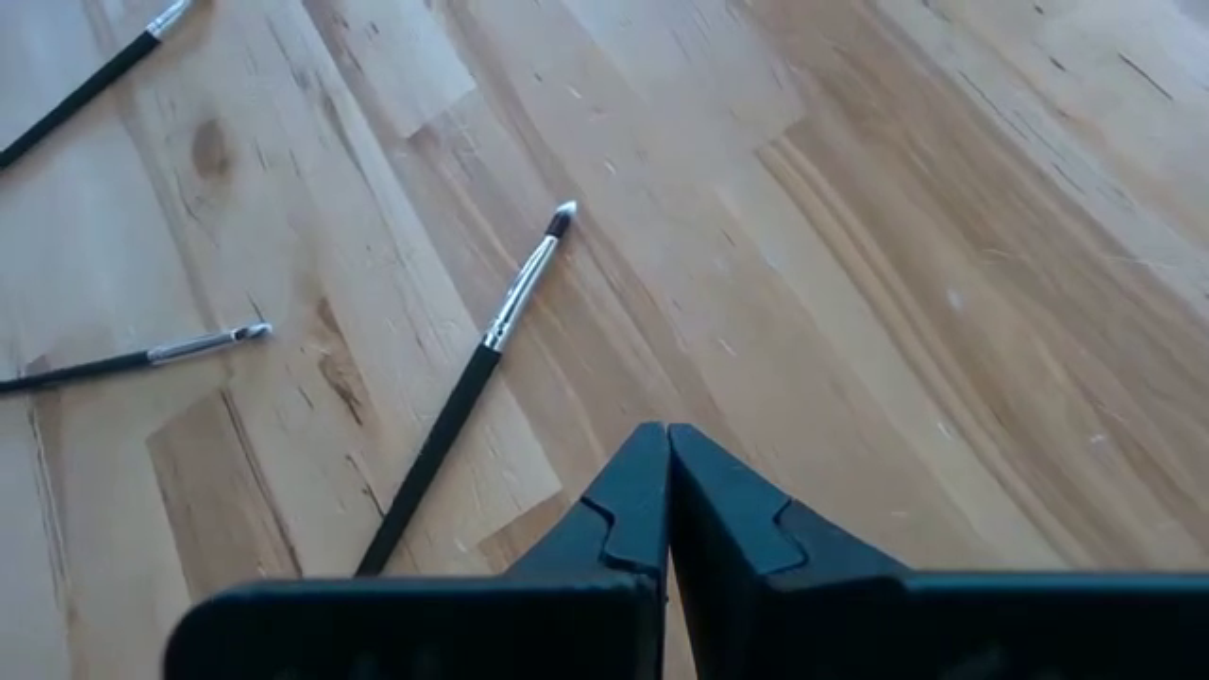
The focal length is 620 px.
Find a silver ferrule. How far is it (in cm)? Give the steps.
Pixel: (526, 280)
Edge pixels: (490, 348), (550, 237)
Apparent size = sqrt((550 - 490)^2 + (348 - 237)^2) = 126 px
Actual size: about 4.0 cm
Distance = focal length * actual size / apparent size = 620 * 4.0 / 126 = 19.7 cm
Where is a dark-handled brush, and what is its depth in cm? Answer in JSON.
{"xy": [476, 374], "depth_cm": 19.2}
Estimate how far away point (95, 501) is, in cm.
22.2
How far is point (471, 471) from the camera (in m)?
0.188
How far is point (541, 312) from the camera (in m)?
0.196
